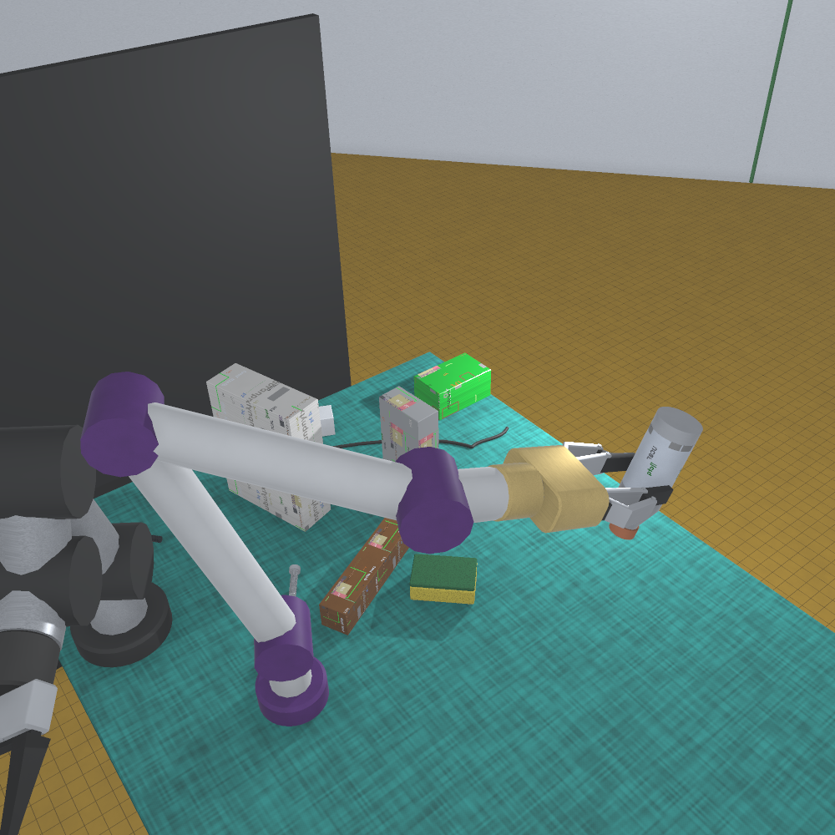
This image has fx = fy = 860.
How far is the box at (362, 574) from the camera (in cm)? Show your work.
Real span ≈ 5.2 cm
Opposite edges: (349, 565), (380, 587)
Apparent span = √((380 - 349)² + (587 - 565)²) = 38 px
Depth = focal length · real span / apparent span = 860 · 5.2 / 38 = 117.7 cm
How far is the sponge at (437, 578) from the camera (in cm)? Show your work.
Real span ≈ 8.6 cm
Opposite edges: (411, 576), (475, 581)
Apparent span = √((475 - 411)² + (581 - 576)²) = 64 px
Depth = focal length · real span / apparent span = 860 · 8.6 / 64 = 115.6 cm
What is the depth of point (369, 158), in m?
4.242
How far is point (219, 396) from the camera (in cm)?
121.9
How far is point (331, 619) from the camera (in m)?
1.116
